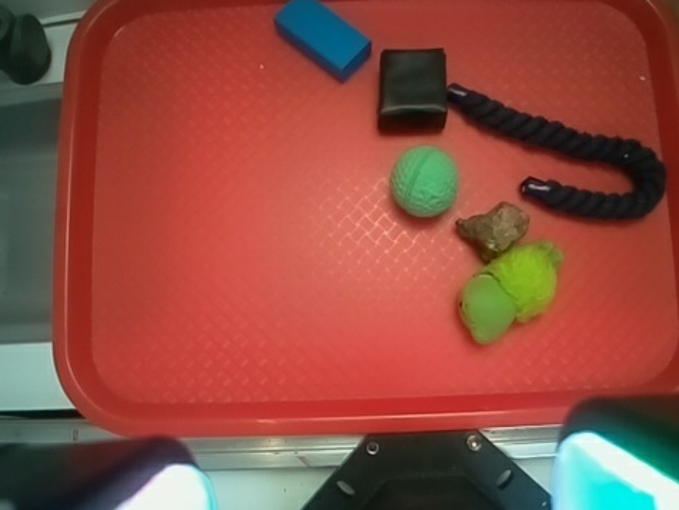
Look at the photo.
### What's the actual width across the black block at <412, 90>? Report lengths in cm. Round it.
4 cm

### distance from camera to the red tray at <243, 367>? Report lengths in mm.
300 mm

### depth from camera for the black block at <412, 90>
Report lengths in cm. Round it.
30 cm

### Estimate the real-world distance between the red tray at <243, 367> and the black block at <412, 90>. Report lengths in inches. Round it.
8 in

